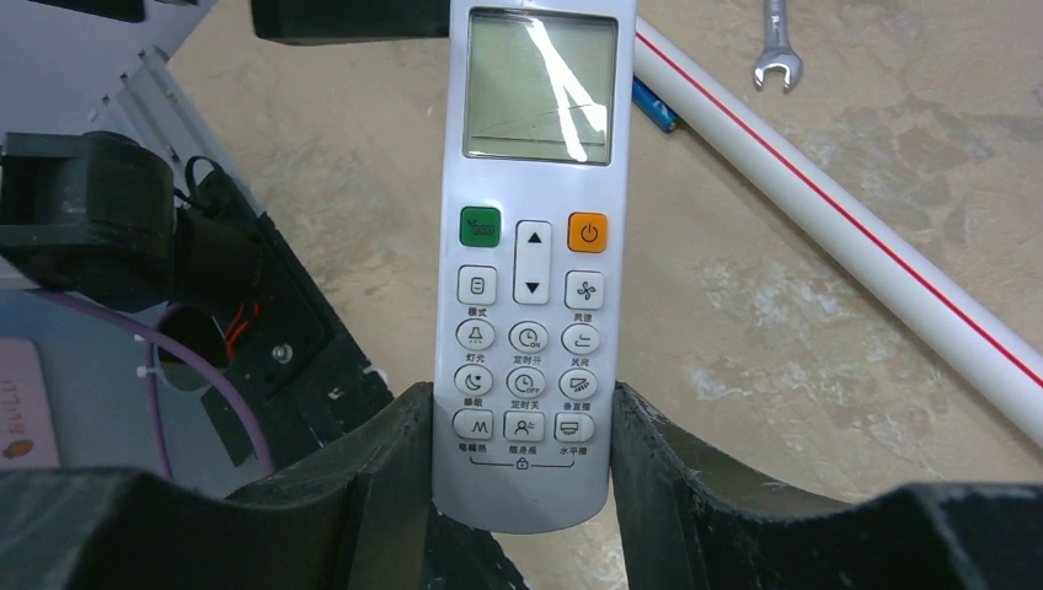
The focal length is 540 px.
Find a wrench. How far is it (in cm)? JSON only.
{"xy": [780, 58], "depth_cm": 28.8}
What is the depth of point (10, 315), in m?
0.500
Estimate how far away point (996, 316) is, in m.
0.233
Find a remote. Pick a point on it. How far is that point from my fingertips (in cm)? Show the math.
Where the fingertips would meet: at (524, 397), depth ≈ 14.8 cm
Remote: at (541, 58), depth ≈ 12.9 cm
Forward = object depth - fingertip depth = 12.9 - 14.8 = -1.9 cm
Right of the fingertips ≈ 0.4 cm
Down from the fingertips ≈ -8.5 cm
Straight-line distance = √(forward² + right² + down²) = √((-1.9)² + 0.4² + (-8.5)²) = 8.7 cm
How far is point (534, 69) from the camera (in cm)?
12.9
